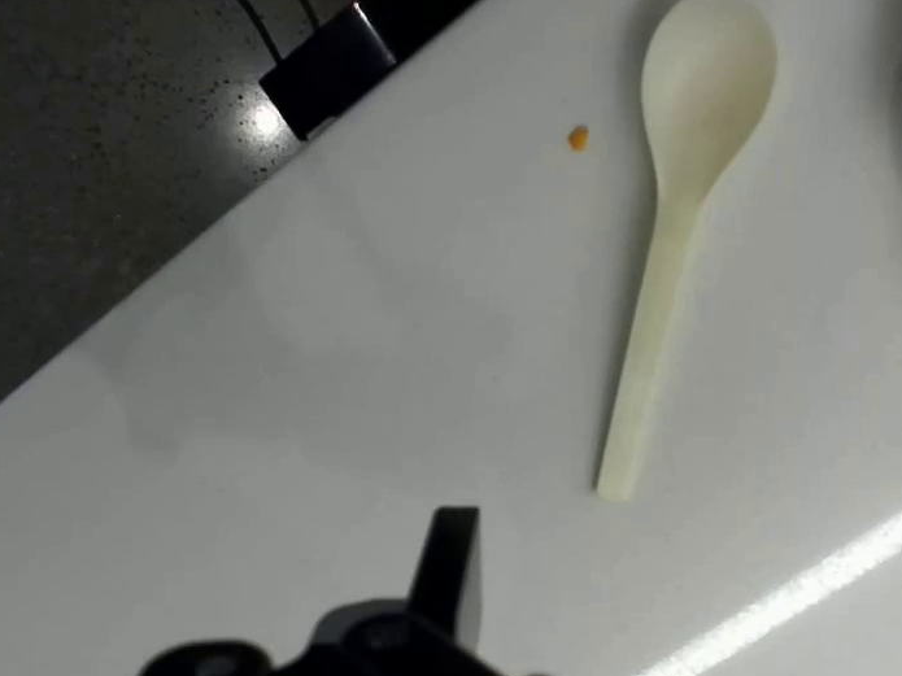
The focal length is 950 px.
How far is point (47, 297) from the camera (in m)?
1.166
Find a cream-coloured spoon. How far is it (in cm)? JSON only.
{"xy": [711, 57], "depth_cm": 25.5}
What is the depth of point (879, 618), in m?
0.302
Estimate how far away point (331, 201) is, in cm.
27.2
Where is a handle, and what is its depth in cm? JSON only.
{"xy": [678, 213], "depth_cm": 26.6}
